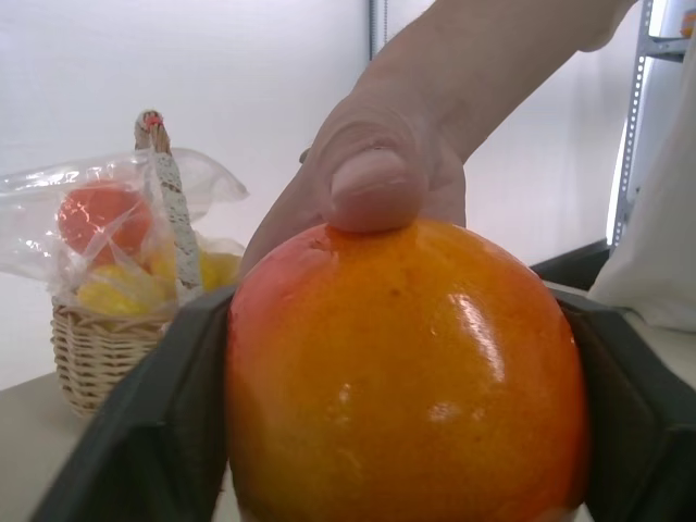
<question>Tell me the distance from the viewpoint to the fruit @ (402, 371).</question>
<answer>6.3 cm.</answer>
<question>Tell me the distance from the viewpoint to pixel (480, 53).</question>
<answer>20.0 cm.</answer>
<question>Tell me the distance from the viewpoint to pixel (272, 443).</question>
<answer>6.6 cm.</answer>
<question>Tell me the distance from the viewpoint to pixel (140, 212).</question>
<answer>34.4 cm.</answer>
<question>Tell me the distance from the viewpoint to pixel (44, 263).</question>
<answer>30.3 cm.</answer>
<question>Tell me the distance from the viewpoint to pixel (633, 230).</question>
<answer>53.7 cm.</answer>
